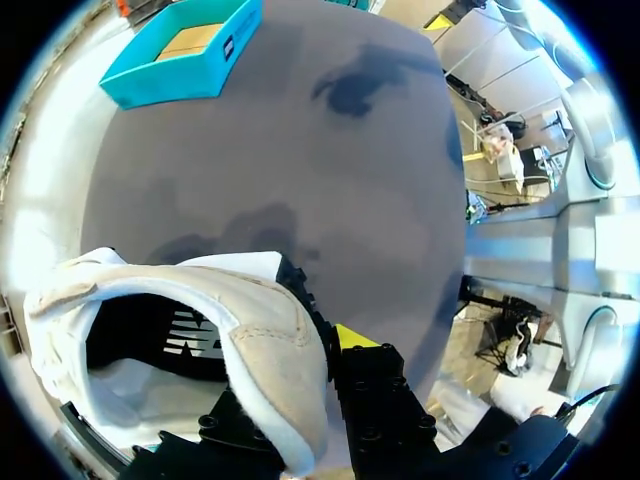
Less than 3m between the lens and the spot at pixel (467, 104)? Yes
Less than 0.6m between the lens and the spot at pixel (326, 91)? Yes
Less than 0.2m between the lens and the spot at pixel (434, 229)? No
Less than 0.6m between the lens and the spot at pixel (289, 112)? Yes
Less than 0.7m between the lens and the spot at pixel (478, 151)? No
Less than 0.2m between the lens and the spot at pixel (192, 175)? No
